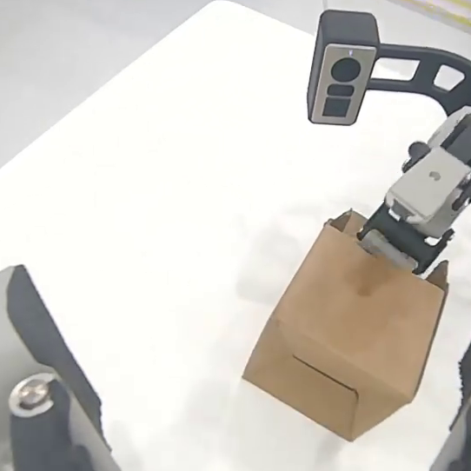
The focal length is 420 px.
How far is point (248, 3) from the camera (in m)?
2.010
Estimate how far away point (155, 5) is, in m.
1.791
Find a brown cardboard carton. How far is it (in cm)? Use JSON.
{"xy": [345, 345], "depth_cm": 20.4}
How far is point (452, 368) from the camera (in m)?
0.316
